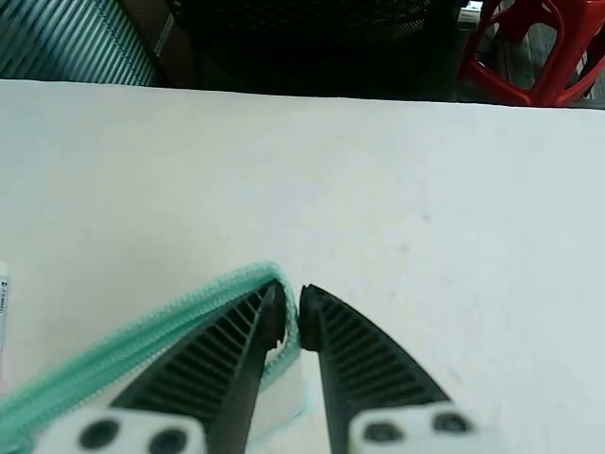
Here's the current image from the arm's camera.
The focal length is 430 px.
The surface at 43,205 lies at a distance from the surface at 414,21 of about 556 mm.
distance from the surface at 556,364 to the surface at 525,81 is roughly 1168 mm
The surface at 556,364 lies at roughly 307 mm from the camera.
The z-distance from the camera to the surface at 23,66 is 846 mm.
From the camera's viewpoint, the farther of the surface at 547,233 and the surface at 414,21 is the surface at 414,21.
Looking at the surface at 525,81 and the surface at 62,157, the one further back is the surface at 525,81.
